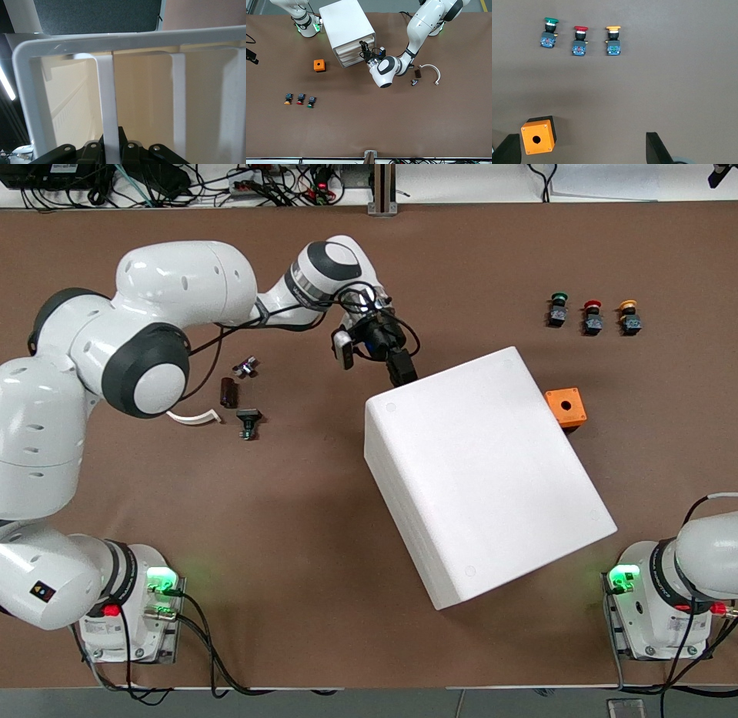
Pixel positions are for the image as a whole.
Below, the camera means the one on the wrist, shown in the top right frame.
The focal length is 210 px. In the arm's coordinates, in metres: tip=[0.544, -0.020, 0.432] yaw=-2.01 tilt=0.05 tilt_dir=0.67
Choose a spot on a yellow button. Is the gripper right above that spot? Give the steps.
Yellow button: pixel (613, 39)
Going straight down, the gripper lands at: (599, 66)
Gap right in the picture ≈ 0.039 m
Gap up in the picture ≈ 0.072 m
Picture right, in the arm's axes = (cos(yaw), sin(yaw)) = (cos(-2.01), sin(-2.01)) = (-0.425, -0.905)
Picture up, in the arm's axes = (-sin(yaw), cos(yaw)) = (0.905, -0.425)
Move = gap right × picture right + gap up × picture up = 0.039 × (-0.425, -0.905) + 0.072 × (0.905, -0.425) = (0.049, -0.066) m
New position = tip + move = (0.544, -0.020) + (0.049, -0.066) = (0.593, -0.086) m
Distance to move = √(0.049² + (-0.066)²) = 0.082 m
Lined up (within 0.02 m)? 0.082 ≥ 0.02, so no
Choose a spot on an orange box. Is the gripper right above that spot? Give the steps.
Orange box: pixel (537, 135)
Going straight down, the gripper lands at: (599, 66)
Gap right in the picture ≈ -0.164 m
Gap up in the picture ≈ -0.177 m
Picture right, in the arm's axes = (cos(yaw), sin(yaw)) = (cos(-2.01), sin(-2.01)) = (-0.425, -0.905)
Picture up, in the arm's axes = (-sin(yaw), cos(yaw)) = (0.905, -0.425)
Move = gap right × picture right + gap up × picture up = -0.164 × (-0.425, -0.905) + (-0.177) × (0.905, -0.425) = (-0.090, 0.224) m
New position = tip + move = (0.544, -0.020) + (-0.090, 0.224) = (0.454, 0.204) m
Distance to move = √((-0.090)² + 0.224²) = 0.241 m
Lined up (within 0.02 m)? 0.241 ≥ 0.02, so no
